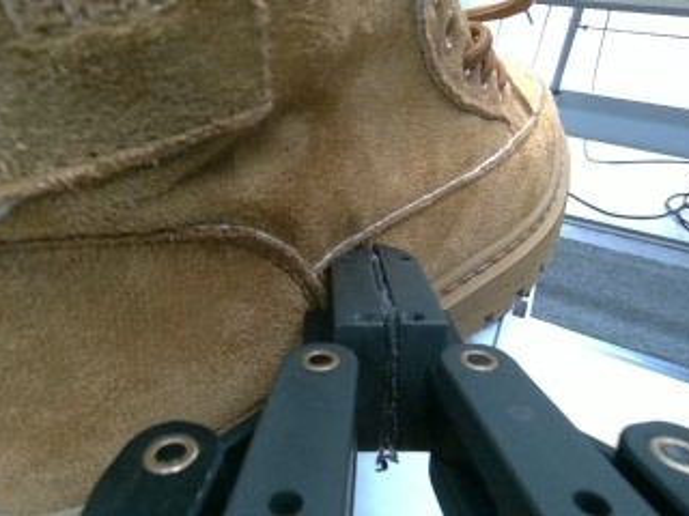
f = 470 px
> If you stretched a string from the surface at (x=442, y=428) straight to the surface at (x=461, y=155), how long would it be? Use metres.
0.090
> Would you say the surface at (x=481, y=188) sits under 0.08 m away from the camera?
no
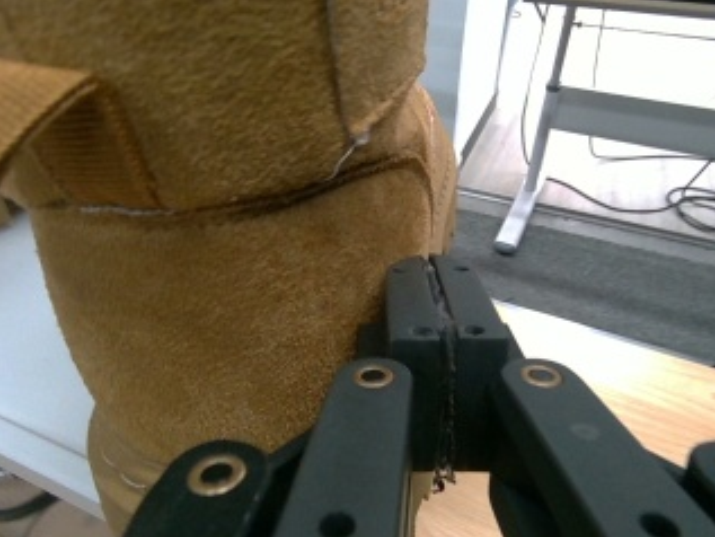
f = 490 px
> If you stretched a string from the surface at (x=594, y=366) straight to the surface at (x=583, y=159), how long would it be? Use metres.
1.730
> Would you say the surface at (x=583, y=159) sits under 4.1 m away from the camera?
yes
